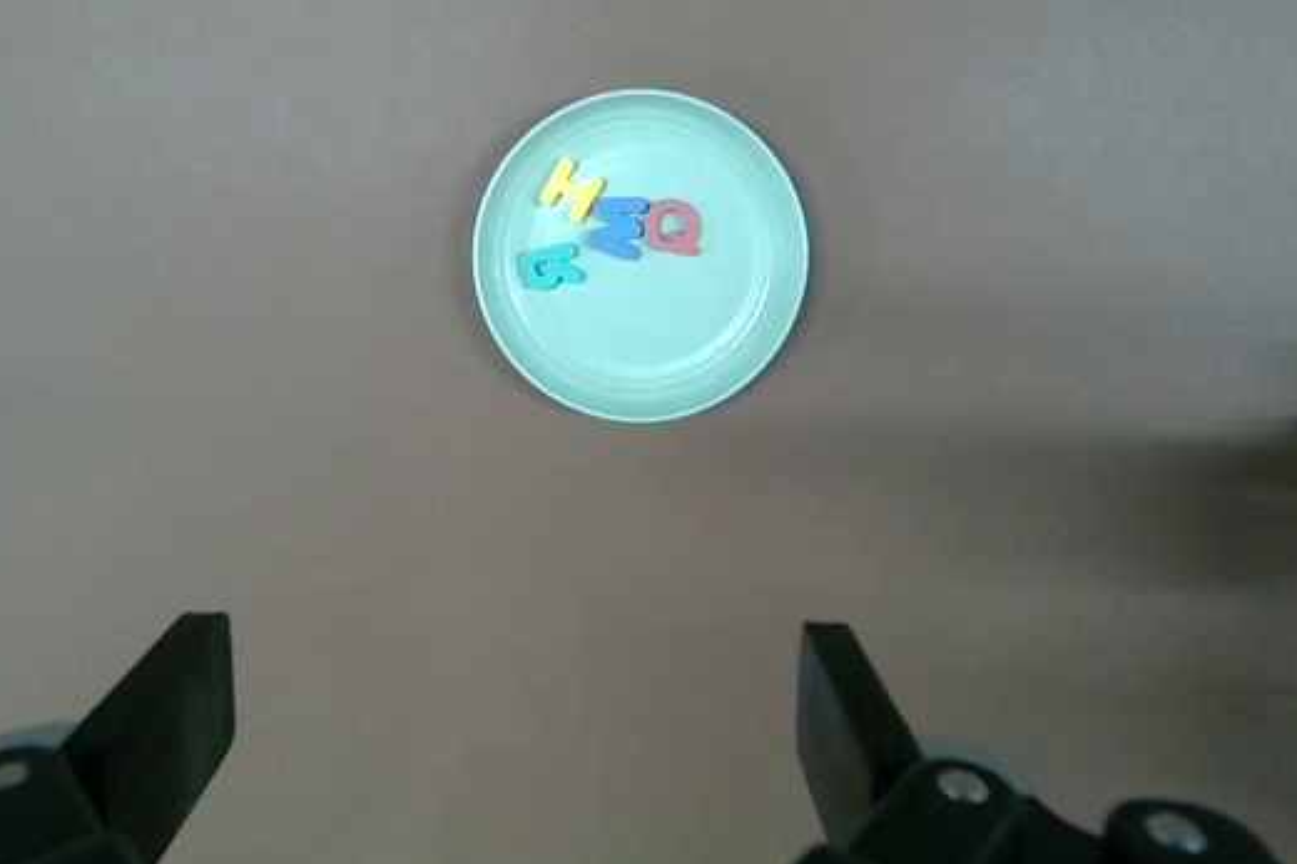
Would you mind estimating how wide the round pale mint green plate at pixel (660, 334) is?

20.0 centimeters

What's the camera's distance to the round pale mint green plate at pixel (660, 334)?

60.2 centimeters

